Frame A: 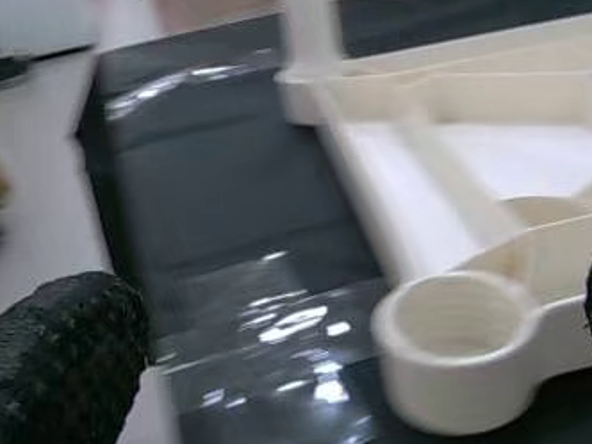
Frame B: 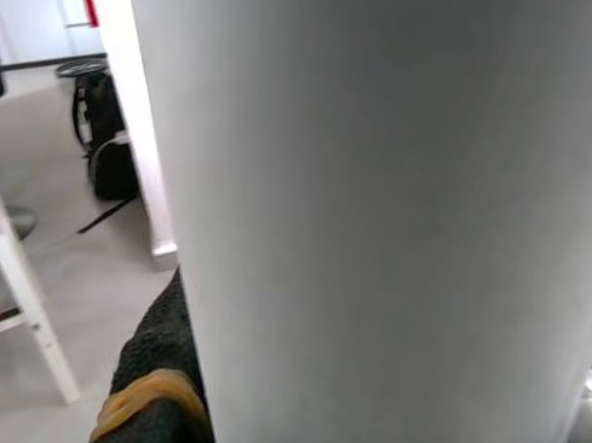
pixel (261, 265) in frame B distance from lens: 2.2in
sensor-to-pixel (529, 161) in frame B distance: 1.9in
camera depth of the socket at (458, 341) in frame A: 11.0in
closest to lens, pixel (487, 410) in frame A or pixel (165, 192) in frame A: pixel (487, 410) in frame A
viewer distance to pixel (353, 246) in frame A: 16.1in
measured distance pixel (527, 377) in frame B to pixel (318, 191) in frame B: 1.4in
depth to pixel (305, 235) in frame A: 17.0in
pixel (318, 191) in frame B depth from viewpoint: 2.0in
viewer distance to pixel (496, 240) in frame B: 2.1in
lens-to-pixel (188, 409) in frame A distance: 12.7in
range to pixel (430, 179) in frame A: 17.2in
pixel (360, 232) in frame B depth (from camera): 2.1in
